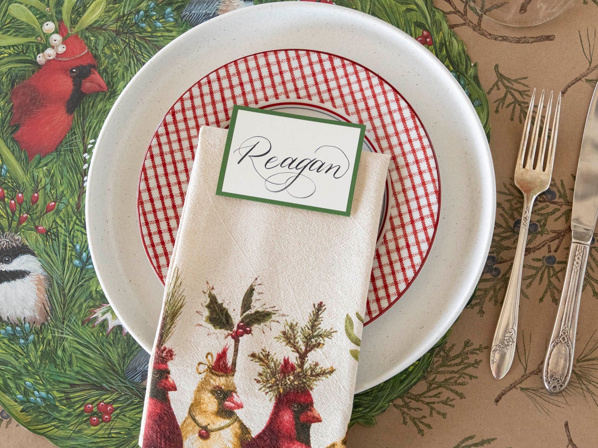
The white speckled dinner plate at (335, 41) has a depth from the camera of 0.522m.
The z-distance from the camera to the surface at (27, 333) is 0.549m.
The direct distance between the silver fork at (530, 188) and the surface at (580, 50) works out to 0.113m.
